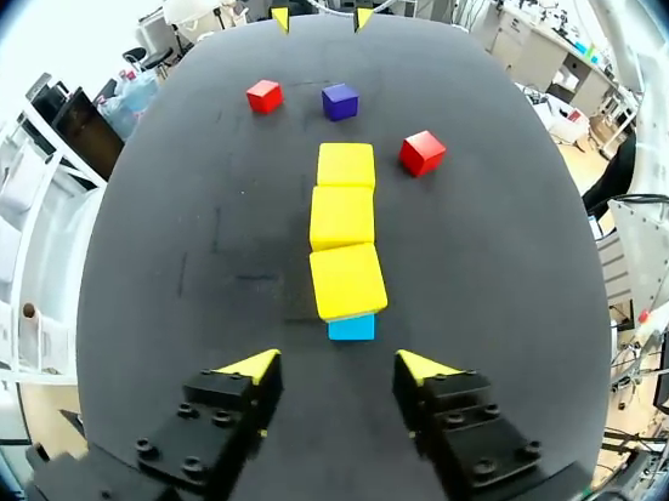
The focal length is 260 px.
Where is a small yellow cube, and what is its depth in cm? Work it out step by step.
Location: (342, 210)
Endpoints: (311, 218), (373, 218)
Size in pixels = 373 − 311 = 62 px
Physical size ≈ 3.1 cm
Distance from the camera = focal length × physical size ÷ size in pixels = 260 × 3.1 ÷ 62 = 13.0 cm
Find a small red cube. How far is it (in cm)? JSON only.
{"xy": [420, 155], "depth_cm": 21.5}
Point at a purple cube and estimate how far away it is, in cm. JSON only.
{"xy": [340, 100], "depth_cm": 23.8}
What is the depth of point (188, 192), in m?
0.239
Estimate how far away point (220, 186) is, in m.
0.240
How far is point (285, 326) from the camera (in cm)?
19.6
